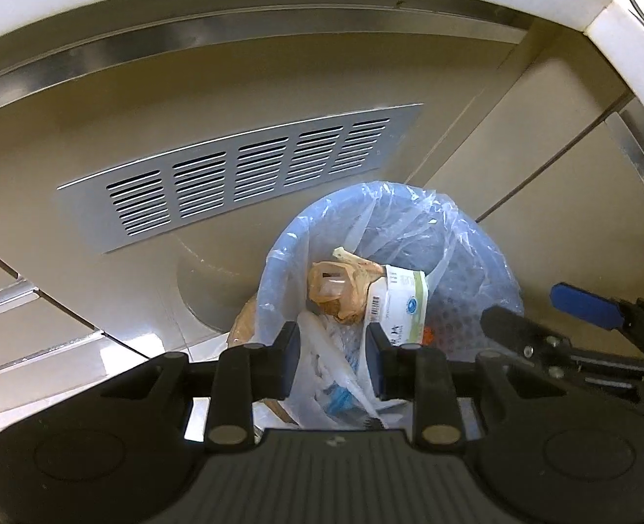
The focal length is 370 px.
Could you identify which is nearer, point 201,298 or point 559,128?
point 559,128

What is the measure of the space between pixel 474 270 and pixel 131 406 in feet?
1.08

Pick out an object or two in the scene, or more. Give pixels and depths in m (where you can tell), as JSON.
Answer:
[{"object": "crumpled tan wrapper", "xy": [339, 289], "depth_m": 0.356}, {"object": "thin clear bag", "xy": [412, 221]}]

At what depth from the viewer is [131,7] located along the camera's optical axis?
8.2 centimetres

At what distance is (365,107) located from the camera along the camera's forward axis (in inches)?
7.99

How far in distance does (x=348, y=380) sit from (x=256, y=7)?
0.29m

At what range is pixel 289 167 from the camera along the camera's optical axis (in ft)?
0.76

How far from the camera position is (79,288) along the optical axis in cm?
23.9

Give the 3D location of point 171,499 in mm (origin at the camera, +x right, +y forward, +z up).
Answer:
(-23, 44, -37)

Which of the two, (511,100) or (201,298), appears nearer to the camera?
(511,100)

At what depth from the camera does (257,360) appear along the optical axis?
0.10 meters

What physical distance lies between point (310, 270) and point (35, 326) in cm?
27.3

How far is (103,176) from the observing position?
152 millimetres

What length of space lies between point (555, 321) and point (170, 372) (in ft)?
1.09

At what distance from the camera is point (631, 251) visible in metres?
0.20

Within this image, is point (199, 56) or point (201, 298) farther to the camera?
point (201, 298)

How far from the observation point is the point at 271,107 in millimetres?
168

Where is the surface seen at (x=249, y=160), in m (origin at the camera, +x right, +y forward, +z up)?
(-0.042, 0.203, 0.058)
